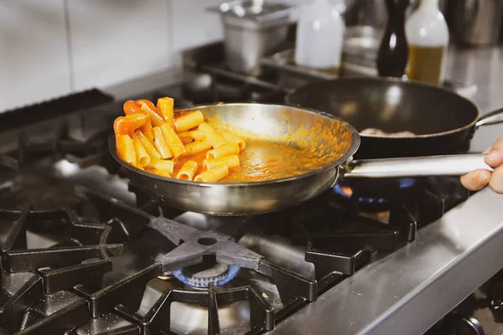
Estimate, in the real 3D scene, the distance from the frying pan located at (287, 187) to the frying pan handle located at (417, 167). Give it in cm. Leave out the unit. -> 16.0
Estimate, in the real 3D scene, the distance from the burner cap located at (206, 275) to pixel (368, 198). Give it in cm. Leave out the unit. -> 27.0
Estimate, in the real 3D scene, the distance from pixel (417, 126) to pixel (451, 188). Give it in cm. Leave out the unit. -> 14.7
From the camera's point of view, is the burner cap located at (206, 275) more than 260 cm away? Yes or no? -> no
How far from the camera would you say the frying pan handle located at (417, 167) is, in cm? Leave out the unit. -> 116.2
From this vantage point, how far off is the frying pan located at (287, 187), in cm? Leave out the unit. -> 111.1
